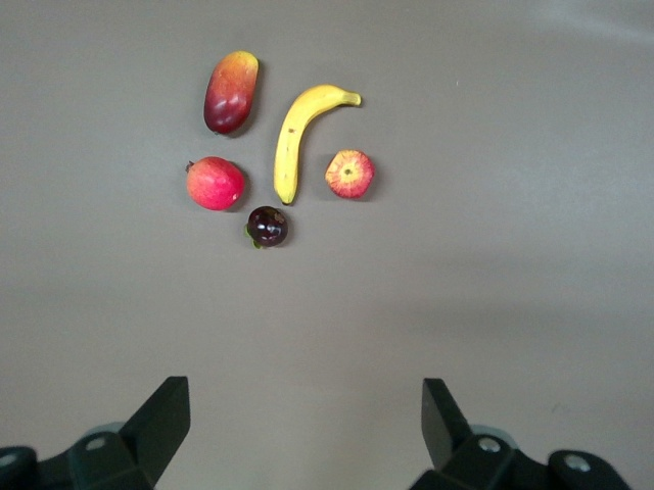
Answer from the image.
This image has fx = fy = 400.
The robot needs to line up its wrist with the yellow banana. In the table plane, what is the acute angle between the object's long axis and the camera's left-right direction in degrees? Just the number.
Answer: 55
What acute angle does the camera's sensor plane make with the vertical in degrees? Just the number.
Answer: 83
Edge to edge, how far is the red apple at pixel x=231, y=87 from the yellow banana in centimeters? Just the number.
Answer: 5.0
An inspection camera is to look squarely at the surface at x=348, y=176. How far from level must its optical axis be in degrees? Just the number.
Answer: 86
